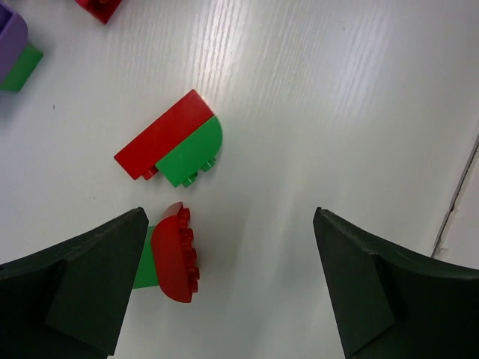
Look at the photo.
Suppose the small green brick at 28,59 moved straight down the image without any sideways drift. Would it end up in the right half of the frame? no
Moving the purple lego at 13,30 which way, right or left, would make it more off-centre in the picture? left
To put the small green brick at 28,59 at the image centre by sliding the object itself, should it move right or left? right
